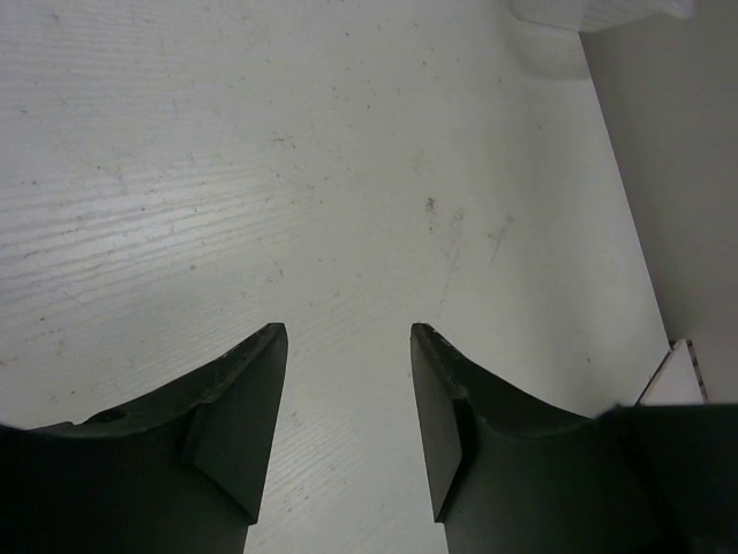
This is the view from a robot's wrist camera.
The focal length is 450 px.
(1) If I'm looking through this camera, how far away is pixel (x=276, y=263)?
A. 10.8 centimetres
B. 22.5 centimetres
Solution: B
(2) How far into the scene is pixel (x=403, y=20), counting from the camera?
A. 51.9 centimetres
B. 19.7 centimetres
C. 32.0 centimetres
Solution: C
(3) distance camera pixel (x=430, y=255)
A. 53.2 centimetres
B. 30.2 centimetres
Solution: B
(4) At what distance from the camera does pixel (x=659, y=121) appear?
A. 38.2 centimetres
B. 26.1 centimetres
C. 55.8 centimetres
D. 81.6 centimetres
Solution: C
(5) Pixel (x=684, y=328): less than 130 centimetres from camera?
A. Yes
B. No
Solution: A
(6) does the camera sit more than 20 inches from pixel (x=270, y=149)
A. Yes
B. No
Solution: B
